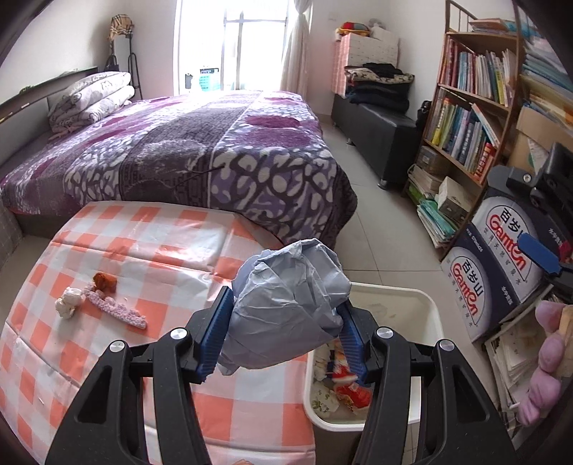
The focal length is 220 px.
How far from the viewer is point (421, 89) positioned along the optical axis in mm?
1067

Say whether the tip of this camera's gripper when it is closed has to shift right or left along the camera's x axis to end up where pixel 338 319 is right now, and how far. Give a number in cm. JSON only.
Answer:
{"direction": "right", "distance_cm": 2.6}

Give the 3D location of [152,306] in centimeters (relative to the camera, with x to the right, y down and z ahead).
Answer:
(-18.9, 10.1, 27.0)

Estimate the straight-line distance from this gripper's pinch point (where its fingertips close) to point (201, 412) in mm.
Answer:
195

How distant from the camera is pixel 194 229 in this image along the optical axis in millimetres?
394

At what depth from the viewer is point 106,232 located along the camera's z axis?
35.3cm

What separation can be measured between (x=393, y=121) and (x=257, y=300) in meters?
1.166

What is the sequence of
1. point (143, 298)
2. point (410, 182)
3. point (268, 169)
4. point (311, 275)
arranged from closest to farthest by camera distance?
point (311, 275)
point (143, 298)
point (268, 169)
point (410, 182)

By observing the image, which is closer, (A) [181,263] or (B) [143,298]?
(B) [143,298]

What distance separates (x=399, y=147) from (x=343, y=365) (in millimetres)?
1001

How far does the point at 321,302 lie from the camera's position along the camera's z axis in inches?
3.69

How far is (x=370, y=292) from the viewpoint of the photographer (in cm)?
33.3

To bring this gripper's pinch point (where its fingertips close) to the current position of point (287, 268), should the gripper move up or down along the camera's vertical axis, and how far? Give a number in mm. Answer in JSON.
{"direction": "up", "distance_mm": 19}

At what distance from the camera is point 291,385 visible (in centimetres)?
21.6

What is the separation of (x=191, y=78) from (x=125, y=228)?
2.579 m

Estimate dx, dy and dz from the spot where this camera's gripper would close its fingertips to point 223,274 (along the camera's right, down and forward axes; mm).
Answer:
(-92, 25, 202)

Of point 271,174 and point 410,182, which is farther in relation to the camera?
point 410,182

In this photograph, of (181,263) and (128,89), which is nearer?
(181,263)

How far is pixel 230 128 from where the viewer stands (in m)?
0.586

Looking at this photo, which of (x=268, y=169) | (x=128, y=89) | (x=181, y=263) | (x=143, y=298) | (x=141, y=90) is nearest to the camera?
(x=143, y=298)

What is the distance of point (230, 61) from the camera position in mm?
1790

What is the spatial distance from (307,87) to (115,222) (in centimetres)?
219.6

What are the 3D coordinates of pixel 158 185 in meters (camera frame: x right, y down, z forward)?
(-0.291, -0.121, 0.450)

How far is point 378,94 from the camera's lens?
4.206ft

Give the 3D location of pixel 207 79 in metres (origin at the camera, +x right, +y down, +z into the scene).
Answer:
(-0.879, -1.855, 2.004)

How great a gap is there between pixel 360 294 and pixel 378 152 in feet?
3.393

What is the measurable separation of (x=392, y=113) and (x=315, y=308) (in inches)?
59.26
